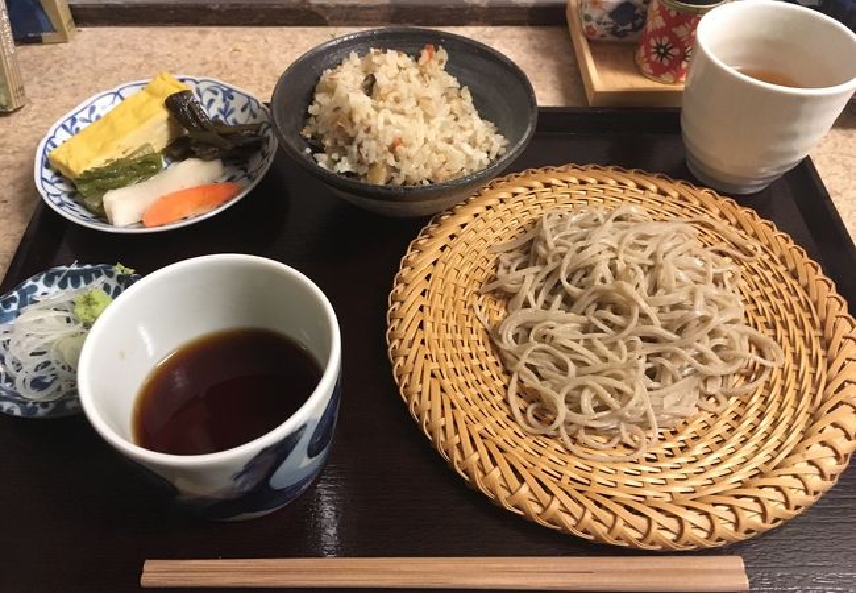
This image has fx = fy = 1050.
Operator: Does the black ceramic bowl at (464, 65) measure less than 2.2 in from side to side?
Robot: no
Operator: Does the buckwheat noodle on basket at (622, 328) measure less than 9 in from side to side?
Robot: yes
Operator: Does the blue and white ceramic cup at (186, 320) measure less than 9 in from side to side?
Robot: yes
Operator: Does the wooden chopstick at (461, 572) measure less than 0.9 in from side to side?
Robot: yes
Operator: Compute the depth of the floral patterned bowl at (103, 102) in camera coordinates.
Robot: roughly 0.528 m
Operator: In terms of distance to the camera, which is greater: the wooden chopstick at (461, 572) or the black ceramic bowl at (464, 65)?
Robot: the black ceramic bowl
